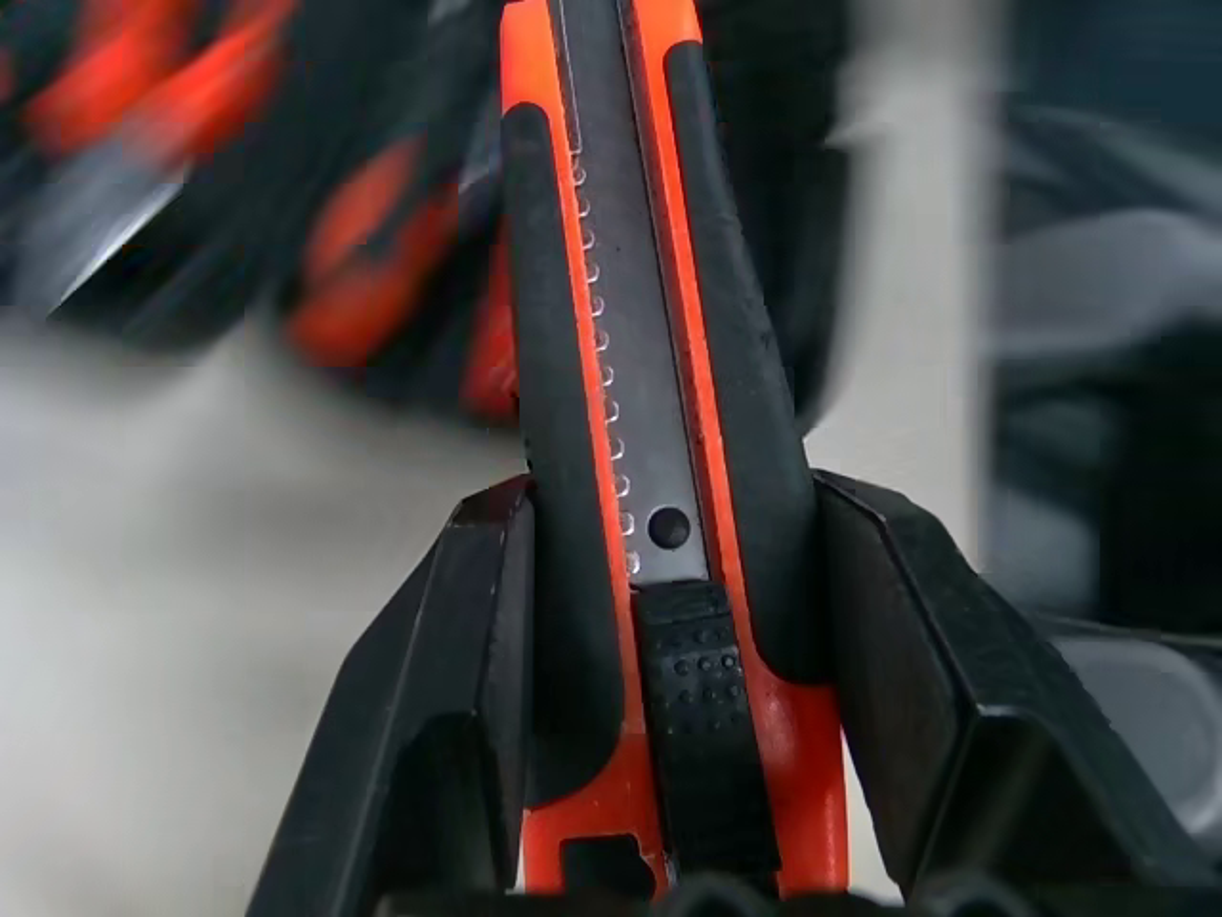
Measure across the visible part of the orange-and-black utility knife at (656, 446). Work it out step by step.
Actual span ≈ 3.4 cm
Opposite edges: (527, 450), (798, 442)
Apparent span = √((798 − 527)² + (450 − 442)²) = 271 px
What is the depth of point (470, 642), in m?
0.06
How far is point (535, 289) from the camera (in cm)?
10.4
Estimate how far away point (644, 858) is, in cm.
8.1
